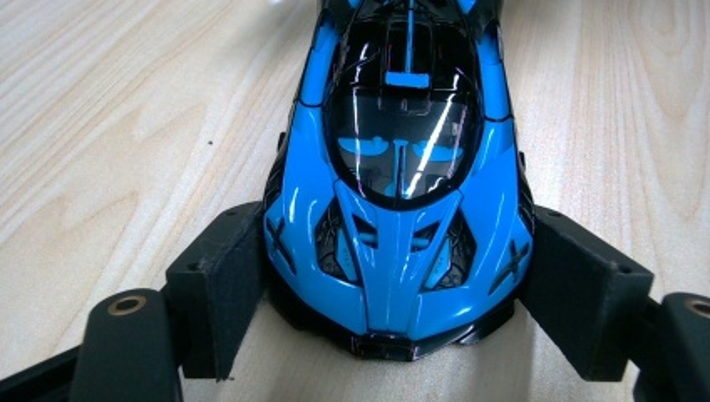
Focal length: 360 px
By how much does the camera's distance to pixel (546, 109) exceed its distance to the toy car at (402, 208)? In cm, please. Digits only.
5.3
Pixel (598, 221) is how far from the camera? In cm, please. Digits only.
11.3
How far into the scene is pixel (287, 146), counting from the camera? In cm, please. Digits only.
8.9
